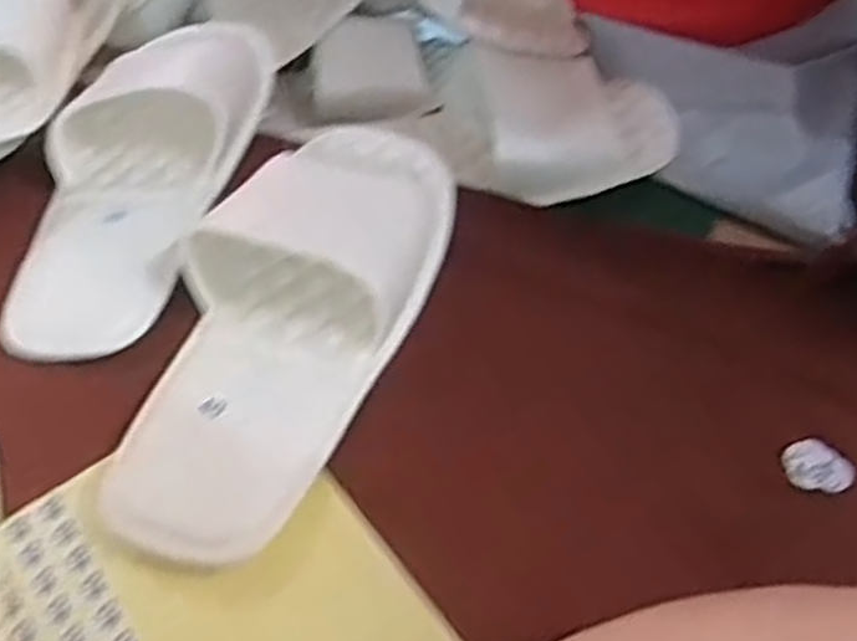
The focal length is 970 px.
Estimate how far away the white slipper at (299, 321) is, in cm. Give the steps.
Edges: (379, 125), (161, 560)
True size across the view ≈ 21.0 cm
Size in pixels = √((379 − 161)² + (560 − 125)²) = 487 px
Distance = focal length × true size / size in pixels = 970 × 21.0 / 487 = 41.8 cm
